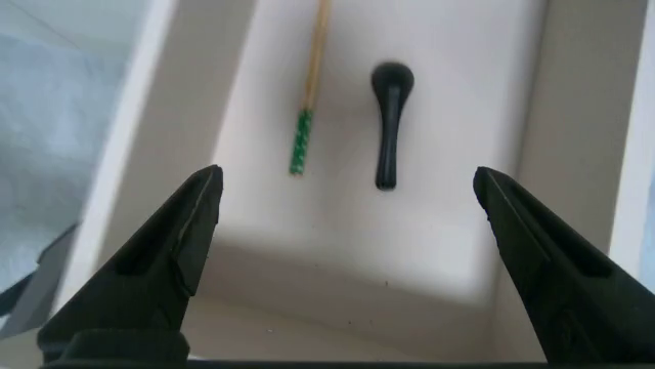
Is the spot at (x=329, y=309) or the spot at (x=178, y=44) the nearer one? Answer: The spot at (x=178, y=44)
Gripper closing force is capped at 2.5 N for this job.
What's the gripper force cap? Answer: 2.5 N
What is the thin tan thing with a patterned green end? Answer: It looks like a wooden stick, possibly a chopstick.
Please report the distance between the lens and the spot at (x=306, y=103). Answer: About 377 mm
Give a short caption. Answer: Gripper above two utensils in a pale container
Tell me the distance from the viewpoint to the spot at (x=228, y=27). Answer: About 345 mm
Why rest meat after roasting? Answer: Resting helps the meat keep its juices when it is sliced.
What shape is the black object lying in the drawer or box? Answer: Slim handle with a rounded end
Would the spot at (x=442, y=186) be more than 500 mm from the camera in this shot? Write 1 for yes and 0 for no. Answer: 0
